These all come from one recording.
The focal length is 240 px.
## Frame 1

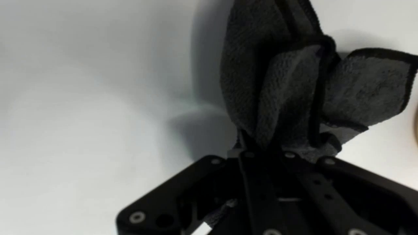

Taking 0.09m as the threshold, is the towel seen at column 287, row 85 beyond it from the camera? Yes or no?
Yes
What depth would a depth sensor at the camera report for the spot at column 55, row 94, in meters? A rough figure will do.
0.19
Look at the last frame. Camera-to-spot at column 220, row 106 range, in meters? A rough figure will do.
0.20
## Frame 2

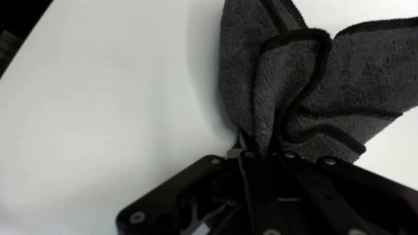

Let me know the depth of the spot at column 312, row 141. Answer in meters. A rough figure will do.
0.15
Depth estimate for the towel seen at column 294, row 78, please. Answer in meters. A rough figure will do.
0.14
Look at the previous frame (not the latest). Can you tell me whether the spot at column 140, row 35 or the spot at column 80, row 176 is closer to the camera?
spot at column 140, row 35
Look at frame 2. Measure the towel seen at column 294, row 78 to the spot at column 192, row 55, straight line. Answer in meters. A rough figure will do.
0.09
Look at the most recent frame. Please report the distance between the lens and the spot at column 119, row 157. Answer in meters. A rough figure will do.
0.18
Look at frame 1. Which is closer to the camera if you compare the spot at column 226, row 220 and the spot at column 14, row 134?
spot at column 226, row 220
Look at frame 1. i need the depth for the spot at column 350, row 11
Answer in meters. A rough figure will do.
0.18
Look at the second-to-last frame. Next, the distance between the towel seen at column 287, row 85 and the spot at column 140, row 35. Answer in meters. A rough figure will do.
0.11
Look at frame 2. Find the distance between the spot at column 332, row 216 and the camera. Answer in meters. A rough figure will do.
0.08
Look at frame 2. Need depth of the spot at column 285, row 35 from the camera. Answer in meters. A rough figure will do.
0.13
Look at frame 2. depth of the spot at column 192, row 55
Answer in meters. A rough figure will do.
0.19
